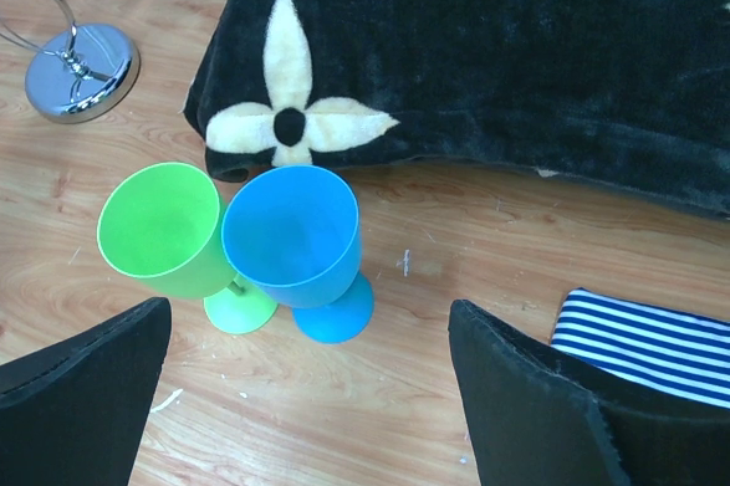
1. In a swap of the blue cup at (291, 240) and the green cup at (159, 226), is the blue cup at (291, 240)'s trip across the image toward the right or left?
left
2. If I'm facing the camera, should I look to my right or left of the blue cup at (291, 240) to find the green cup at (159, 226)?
right
